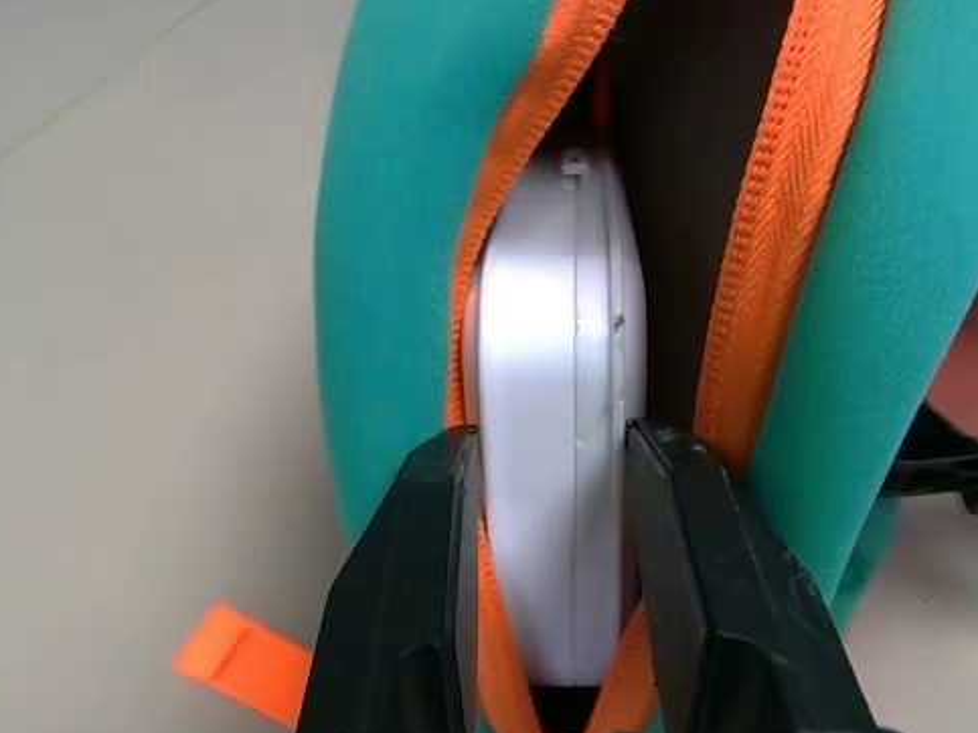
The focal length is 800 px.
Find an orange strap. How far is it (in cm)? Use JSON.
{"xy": [233, 655], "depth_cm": 26.3}
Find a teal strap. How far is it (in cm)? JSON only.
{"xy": [912, 229], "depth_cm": 10.1}
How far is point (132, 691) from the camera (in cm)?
25.4
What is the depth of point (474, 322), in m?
0.129
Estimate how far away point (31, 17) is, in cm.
55.3
